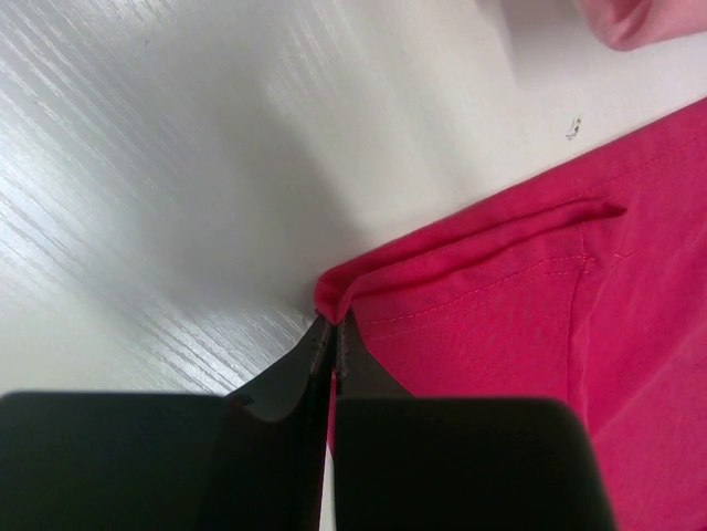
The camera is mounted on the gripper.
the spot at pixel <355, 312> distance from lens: 0.153 m
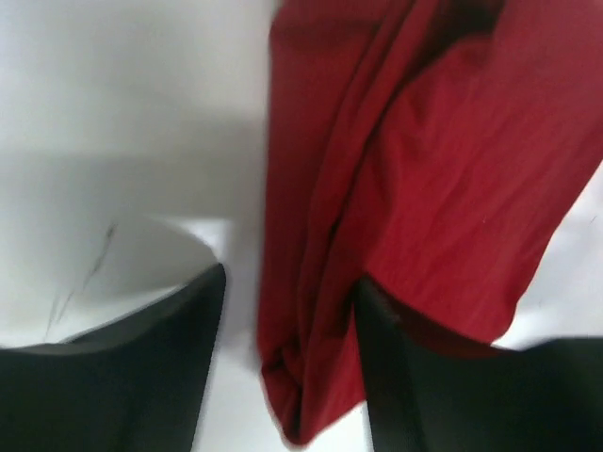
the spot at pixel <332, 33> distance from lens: 0.124 m
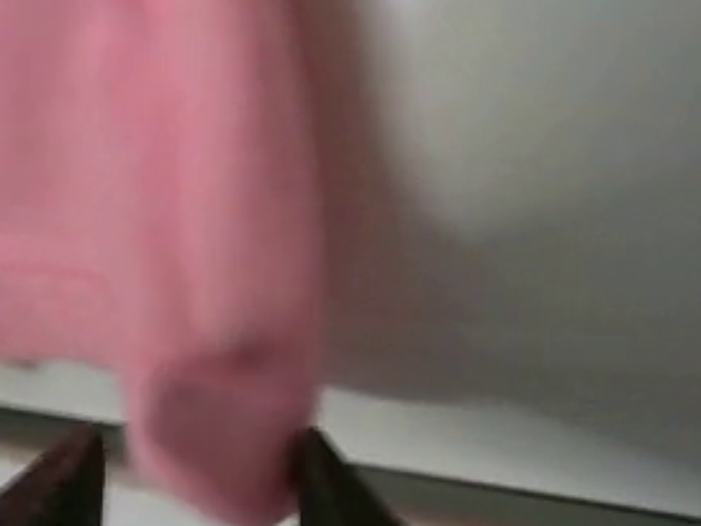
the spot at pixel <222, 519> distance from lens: 0.158 m
